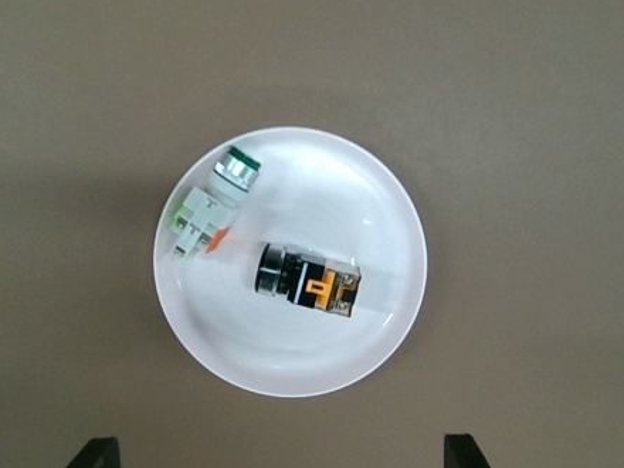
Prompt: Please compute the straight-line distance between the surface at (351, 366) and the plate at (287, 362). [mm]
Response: Just about 46 millimetres.

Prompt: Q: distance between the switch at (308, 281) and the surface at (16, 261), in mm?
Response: That's roughly 215 millimetres.

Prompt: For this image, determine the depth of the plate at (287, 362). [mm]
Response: Estimated at 393 millimetres.

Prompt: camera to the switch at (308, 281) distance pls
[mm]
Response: I'd estimate 351 millimetres.

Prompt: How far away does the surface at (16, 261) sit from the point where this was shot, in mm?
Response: About 394 millimetres.

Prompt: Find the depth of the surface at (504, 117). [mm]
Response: Estimated at 368 millimetres.

